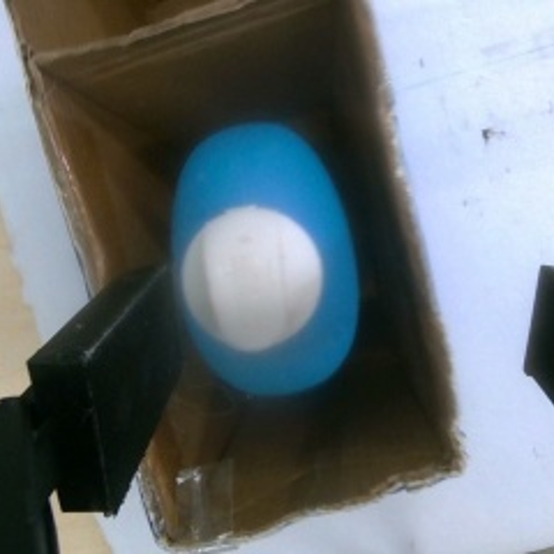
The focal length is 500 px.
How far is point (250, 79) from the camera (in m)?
0.200
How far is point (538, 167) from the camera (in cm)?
29.9
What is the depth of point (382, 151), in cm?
14.4
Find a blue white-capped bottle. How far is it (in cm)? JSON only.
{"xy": [264, 259], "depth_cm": 11.2}
